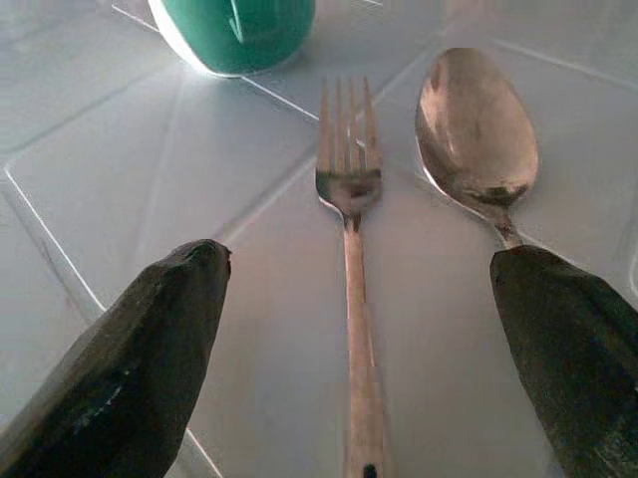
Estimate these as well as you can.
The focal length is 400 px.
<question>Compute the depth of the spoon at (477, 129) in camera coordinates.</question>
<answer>Roughly 13.3 cm</answer>
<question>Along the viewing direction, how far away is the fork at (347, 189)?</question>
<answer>Roughly 14.0 cm</answer>
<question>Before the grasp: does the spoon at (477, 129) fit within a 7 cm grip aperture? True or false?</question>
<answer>True</answer>
